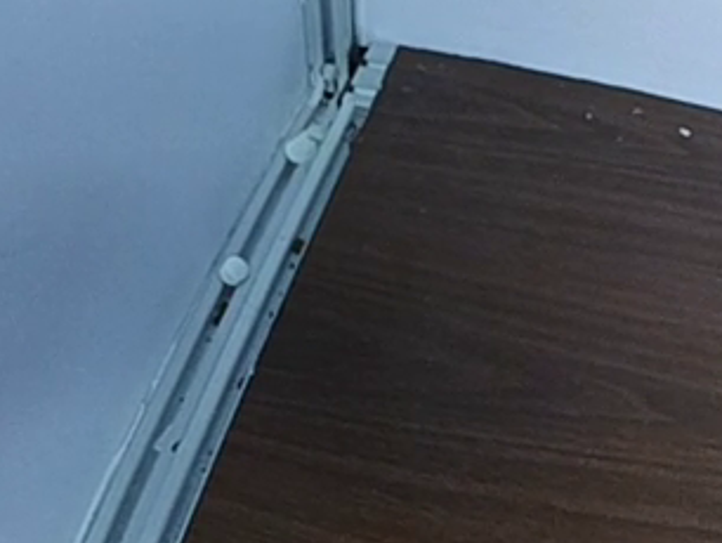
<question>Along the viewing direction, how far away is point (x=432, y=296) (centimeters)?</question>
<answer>roughly 41.1 cm</answer>
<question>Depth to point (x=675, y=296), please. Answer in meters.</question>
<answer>roughly 0.402 m</answer>
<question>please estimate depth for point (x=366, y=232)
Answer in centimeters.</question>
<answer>roughly 43.7 cm</answer>
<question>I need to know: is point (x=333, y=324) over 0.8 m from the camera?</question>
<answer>no</answer>
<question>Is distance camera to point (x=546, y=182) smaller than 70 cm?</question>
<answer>yes</answer>
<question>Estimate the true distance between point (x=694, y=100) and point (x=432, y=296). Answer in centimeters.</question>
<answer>roughly 25.0 cm</answer>
